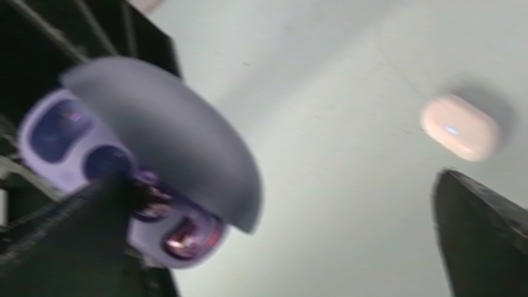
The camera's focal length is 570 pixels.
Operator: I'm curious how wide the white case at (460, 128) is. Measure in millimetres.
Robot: 41 mm.
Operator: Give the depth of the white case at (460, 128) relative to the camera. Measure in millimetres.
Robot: 448 mm.
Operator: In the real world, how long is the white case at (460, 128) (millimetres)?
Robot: 66 mm.
